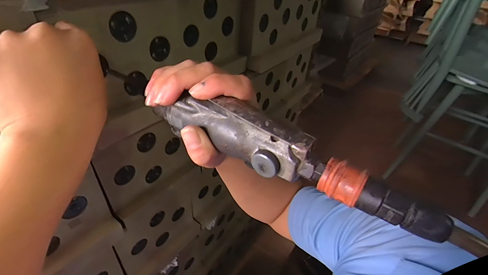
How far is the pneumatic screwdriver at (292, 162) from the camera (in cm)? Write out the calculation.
Edge pixels: (105, 68), (452, 232)
Actual span across the view ≈ 29.1 cm
Apparent span = √((452 − 105)² + (232 − 68)²) = 384 px
Focal length ≈ 240 px
Distance = focal length × actual span / apparent span = 240 × 29.1 / 384 = 18.2 cm
